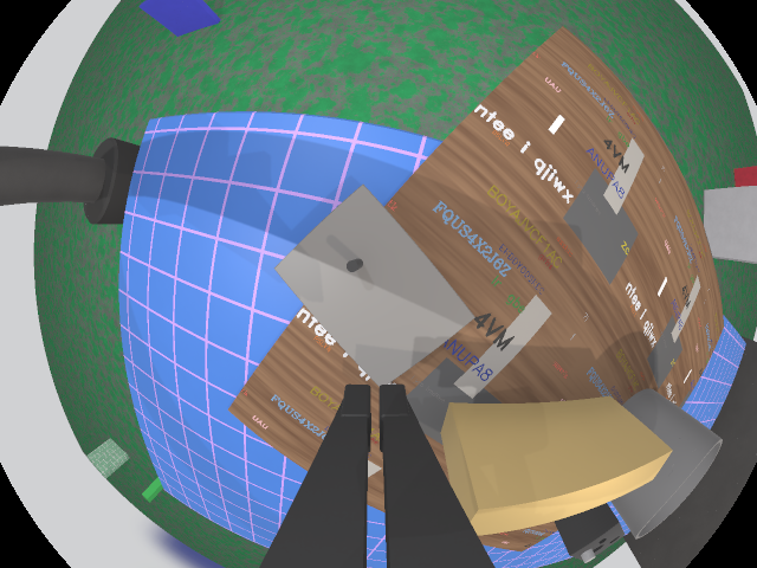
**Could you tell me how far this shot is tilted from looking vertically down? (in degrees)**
approx. 10°

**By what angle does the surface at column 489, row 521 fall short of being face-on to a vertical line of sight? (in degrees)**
approx. 0°

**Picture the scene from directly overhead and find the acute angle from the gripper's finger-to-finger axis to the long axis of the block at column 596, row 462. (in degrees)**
approx. 6°

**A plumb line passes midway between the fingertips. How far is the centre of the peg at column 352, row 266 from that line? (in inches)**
approx. 2 inches

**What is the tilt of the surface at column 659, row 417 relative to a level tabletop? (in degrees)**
approx. 90°

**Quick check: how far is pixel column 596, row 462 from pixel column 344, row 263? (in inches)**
approx. 7 inches

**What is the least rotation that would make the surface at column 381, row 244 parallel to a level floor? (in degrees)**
approx. 0°

